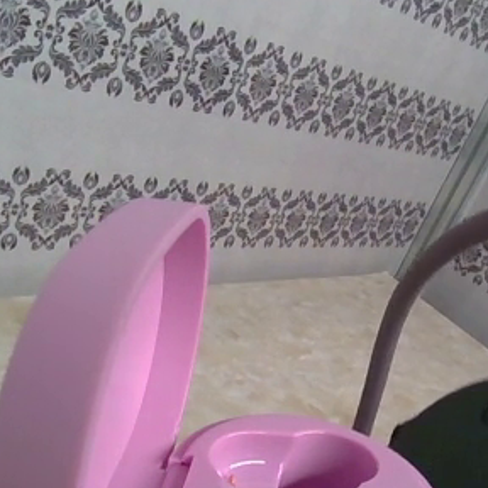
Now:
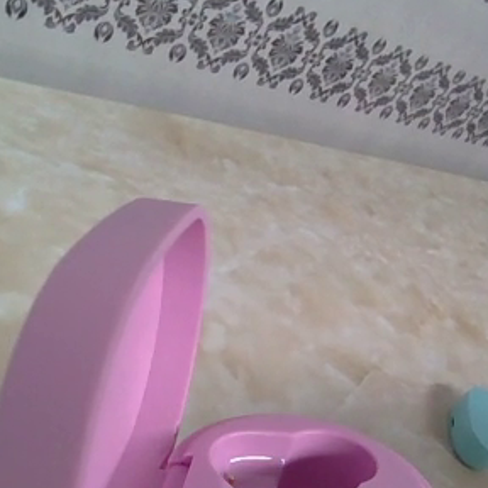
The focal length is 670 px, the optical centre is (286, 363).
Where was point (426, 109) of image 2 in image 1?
[266, 229]
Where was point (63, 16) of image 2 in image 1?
out of view
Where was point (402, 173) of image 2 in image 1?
[260, 291]
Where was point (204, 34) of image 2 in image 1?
[30, 219]
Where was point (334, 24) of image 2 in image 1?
[153, 180]
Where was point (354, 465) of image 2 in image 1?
on the gripper
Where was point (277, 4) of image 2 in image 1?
[92, 177]
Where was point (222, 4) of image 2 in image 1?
[40, 189]
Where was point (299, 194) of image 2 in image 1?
hidden
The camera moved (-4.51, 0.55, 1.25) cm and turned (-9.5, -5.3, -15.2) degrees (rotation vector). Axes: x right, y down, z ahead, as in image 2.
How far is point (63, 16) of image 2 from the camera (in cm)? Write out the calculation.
In image 1: out of view, so can't triangulate
Depth by eye ≈ 44.3 cm
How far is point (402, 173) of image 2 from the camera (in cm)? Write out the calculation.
In image 1: (260, 291)
Lens distortion: small
With the camera's turn undone = (260, 291) rotated by (9.5, 5.3, 15.2) degrees = (357, 180)
Disparity in x = 357 - 402 = -45 px
Pixels from centre = 357 - 286 = 71 px
Depth = (focal length · move right - pixels from centre · move ahead) / disparity = (670 · (-4.51) - 71 · 1.25) / (-45) = (-3021.7 - 88.75) / (-45) = -3110.45 / (-45) = 69.1 cm
